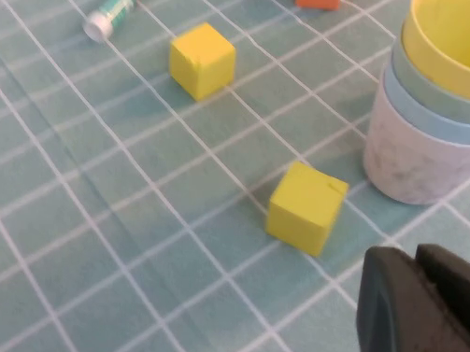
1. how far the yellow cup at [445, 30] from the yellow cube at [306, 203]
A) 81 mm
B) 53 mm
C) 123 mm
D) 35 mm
C)
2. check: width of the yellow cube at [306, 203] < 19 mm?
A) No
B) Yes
A)
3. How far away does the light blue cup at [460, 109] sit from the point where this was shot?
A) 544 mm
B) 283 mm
B)
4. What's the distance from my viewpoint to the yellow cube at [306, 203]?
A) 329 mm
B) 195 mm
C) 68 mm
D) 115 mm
A)
